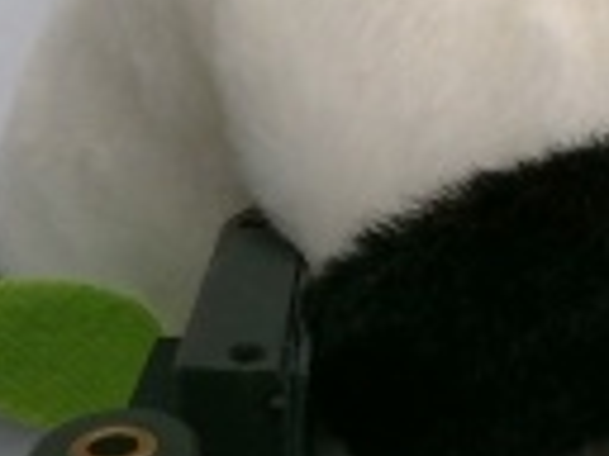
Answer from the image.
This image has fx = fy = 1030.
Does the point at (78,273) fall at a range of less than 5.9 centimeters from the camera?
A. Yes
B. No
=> B
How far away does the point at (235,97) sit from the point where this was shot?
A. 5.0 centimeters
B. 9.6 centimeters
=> B
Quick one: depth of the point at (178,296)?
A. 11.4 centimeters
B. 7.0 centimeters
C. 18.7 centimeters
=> A
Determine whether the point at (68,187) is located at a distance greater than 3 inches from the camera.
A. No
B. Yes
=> B
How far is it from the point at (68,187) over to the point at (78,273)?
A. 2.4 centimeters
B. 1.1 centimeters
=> B
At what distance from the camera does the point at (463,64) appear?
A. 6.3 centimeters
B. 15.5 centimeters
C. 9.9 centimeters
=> C
